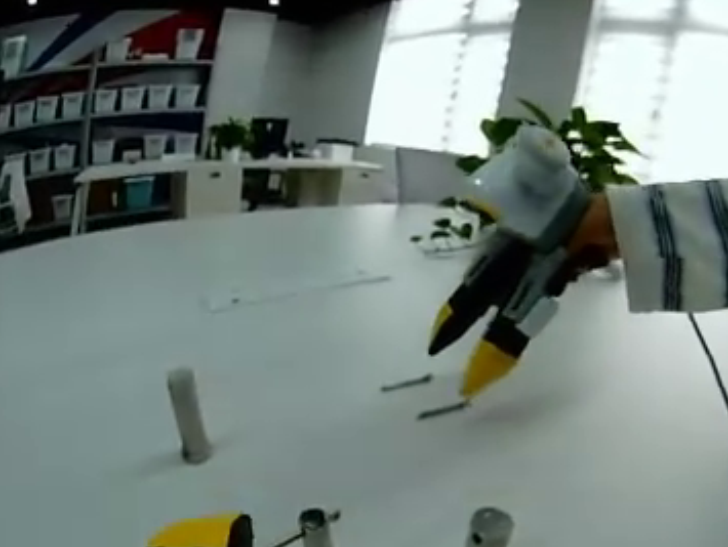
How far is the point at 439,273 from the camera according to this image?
73.5 cm

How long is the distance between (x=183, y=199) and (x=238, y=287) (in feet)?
8.48

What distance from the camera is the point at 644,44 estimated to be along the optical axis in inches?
79.49

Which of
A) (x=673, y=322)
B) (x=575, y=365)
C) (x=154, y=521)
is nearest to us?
(x=154, y=521)

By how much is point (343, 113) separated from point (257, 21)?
75.38 inches

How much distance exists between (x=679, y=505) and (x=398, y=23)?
4.74m

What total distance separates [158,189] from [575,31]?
4.43 m

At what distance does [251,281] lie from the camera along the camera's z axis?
2.093 ft

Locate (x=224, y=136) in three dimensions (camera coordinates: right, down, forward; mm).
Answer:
(-1151, -1078, 3198)

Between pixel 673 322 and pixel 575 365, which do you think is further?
pixel 673 322

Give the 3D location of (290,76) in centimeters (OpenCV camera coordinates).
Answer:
(-114.7, -264.2, 543.5)

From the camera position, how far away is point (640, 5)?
1988mm

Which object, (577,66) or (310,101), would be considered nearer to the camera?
(577,66)

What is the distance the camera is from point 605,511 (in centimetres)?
22.9

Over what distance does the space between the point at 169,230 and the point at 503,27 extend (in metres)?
3.15

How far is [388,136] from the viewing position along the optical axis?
423.4 centimetres

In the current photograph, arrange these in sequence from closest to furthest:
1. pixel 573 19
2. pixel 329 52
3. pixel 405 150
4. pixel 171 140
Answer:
pixel 405 150 < pixel 573 19 < pixel 171 140 < pixel 329 52

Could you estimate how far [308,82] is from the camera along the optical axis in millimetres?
5509

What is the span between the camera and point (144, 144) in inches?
176.68

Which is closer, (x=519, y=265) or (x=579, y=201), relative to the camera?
(x=579, y=201)

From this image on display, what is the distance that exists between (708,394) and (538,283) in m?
0.31

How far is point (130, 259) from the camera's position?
0.72m

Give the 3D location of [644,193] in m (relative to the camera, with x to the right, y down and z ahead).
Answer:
(0.200, -0.066, 0.265)
